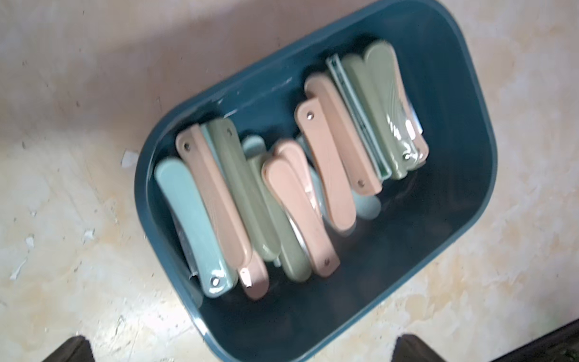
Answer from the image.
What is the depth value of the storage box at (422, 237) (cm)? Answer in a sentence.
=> The depth of the storage box at (422, 237) is 26.1 cm.
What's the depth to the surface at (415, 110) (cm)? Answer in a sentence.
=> The surface at (415, 110) is at a depth of 29.2 cm.
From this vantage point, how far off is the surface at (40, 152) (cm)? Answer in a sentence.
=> Looking through the camera, the surface at (40, 152) is about 18.1 cm away.
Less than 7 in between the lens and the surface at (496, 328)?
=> No.
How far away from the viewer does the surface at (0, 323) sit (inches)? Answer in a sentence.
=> The surface at (0, 323) has a depth from the camera of 7.0 in.
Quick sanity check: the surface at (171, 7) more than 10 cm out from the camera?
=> Yes.
